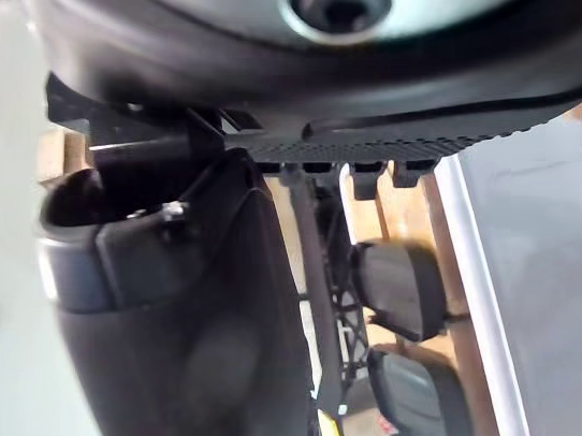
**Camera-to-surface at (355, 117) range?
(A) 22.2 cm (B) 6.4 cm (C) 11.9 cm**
(B) 6.4 cm

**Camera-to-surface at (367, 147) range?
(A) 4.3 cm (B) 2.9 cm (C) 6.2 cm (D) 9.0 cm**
(D) 9.0 cm

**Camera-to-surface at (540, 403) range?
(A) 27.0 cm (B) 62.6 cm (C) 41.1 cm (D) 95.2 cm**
(C) 41.1 cm

